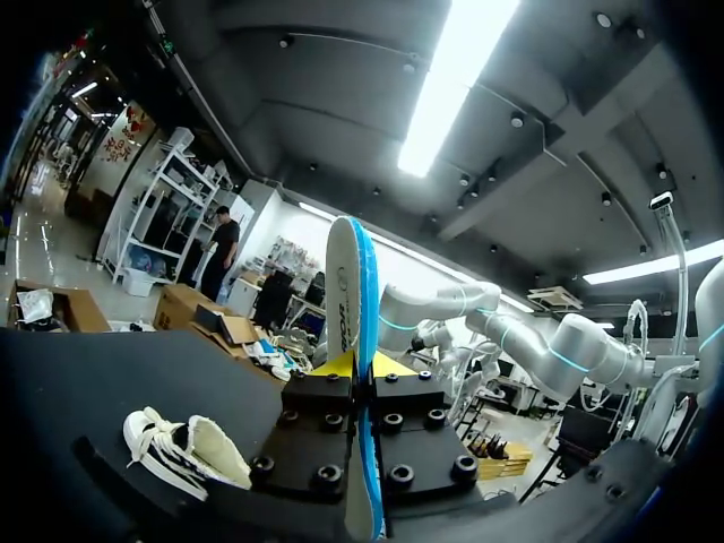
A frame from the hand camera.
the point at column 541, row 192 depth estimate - 254 centimeters
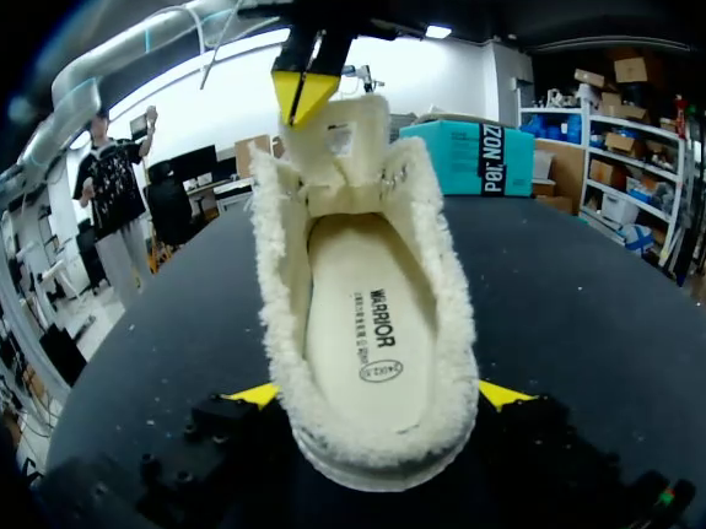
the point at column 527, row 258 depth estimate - 21 centimeters
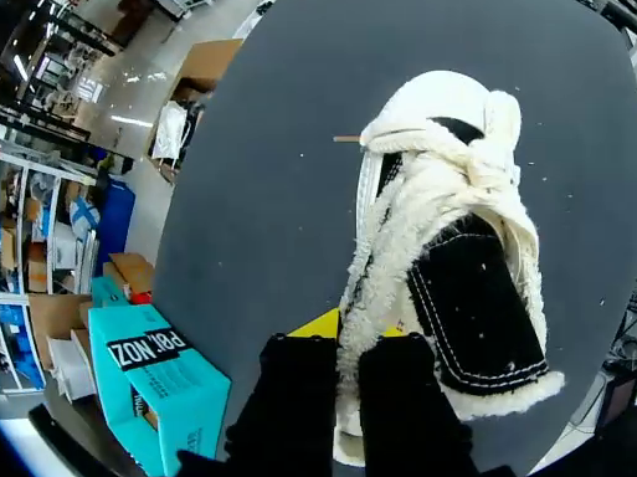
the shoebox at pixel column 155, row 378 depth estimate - 26 centimeters
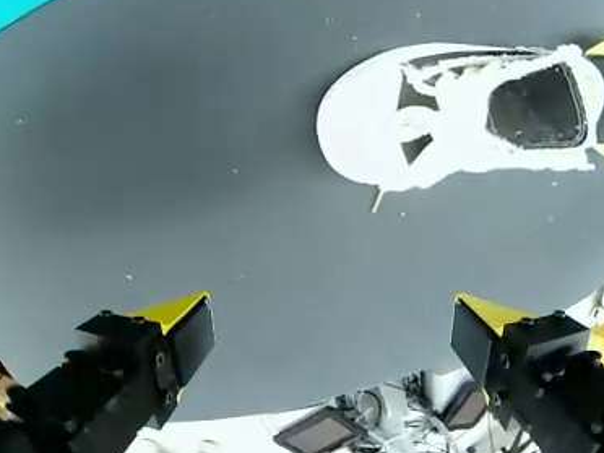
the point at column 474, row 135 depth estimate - 18 centimeters
